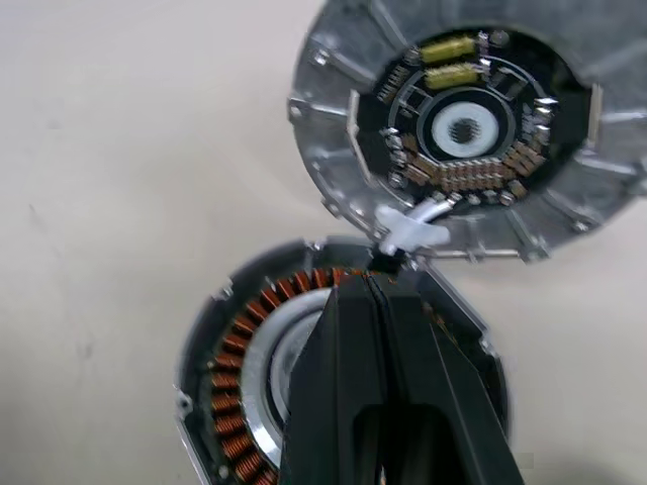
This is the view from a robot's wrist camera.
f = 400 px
distance from camera to point (67,243), in centimetres? No need to be exact.
16
the depth at point (207,352), in centimetres? No need to be exact.
12
Please estimate how far point (67,243) lies from point (207,352). [centimetres] No need to be exact.
9
What's the distance to point (608,17) from the camera position, in centimetres? No need to be exact.
8
how much further is point (24,282) than point (453,37) from the cam
[centimetres] No need to be exact.
6
what is distance of point (51,356) to the camera
[centimetres] No need to be exact.
14
How far into the scene is point (599,30), counting from the camera, in centimetres? No need to be exact.
8
Now find how far point (608,17) is from point (453,37). [centimetres] No need to be exact.
3
